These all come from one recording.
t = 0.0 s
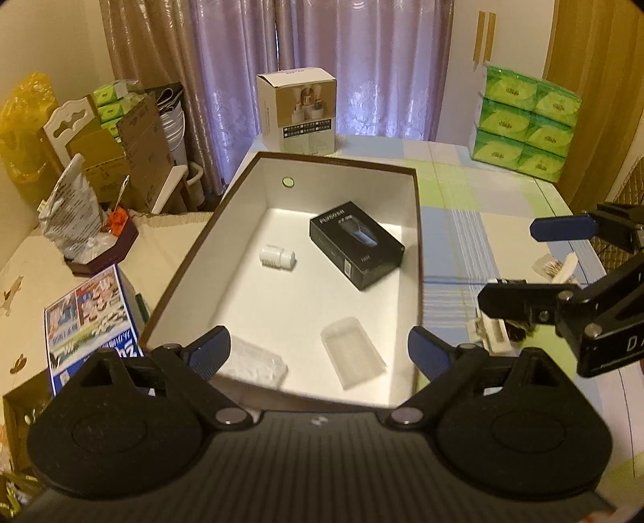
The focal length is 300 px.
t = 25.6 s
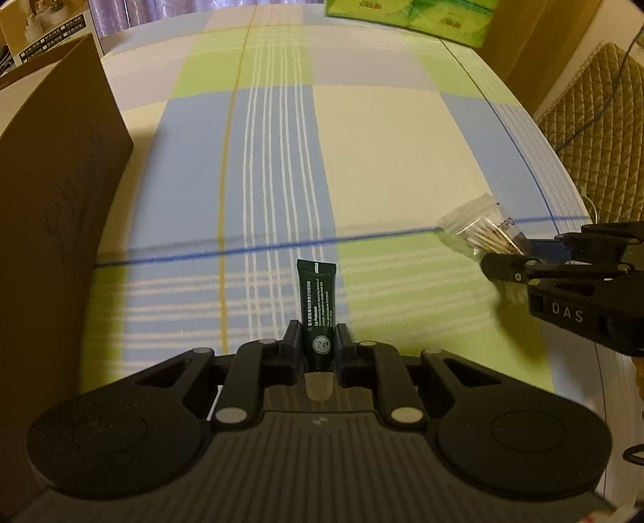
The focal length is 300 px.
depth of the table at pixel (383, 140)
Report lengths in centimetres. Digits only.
22.3
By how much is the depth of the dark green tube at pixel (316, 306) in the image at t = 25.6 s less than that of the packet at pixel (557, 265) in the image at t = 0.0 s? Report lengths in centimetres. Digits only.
25.8
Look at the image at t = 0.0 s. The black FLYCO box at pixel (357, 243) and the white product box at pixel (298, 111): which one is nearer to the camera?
black FLYCO box
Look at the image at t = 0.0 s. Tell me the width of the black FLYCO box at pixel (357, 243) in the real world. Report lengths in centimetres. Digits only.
8.2
